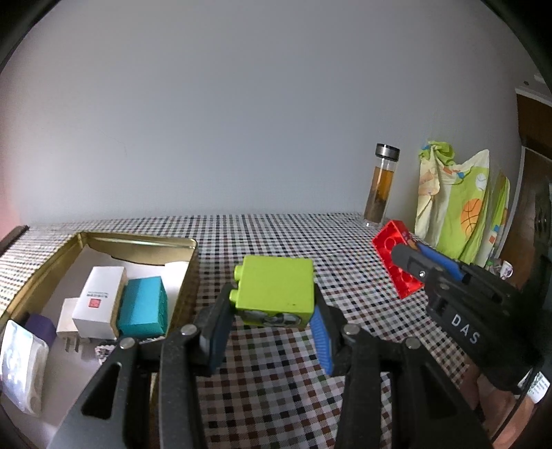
Carrying the white box near (96, 309) to the lime green toy block near (275, 293) means a horizontal move to the right in the frame.
Compared with the teal block near (142, 315), the red block near (393, 234) sits to the right in the photo.
In distance from the camera, the lime green toy block near (275, 293) compared with the red block near (393, 234) is closer.
Vertical direction of the teal block near (142, 315) from the red block near (393, 234) in the frame: down
